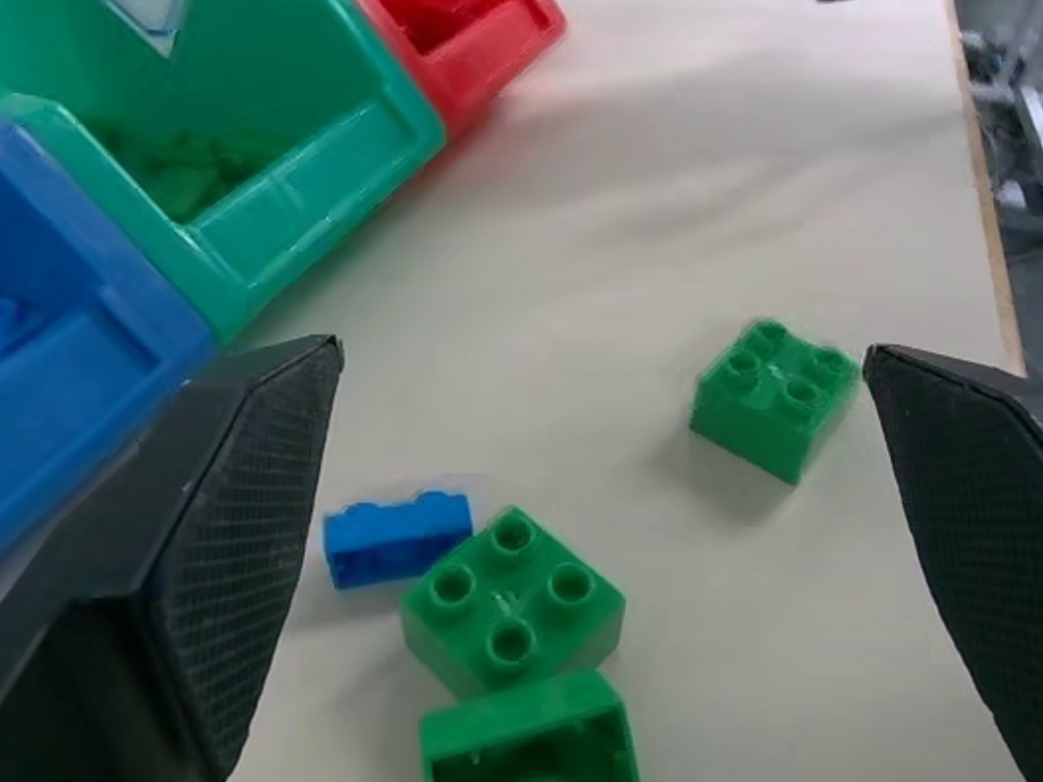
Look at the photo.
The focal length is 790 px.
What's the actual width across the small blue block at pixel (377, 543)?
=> 17 mm
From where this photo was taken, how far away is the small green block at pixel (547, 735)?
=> 124 mm
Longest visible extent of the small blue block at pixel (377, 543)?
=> 31 mm
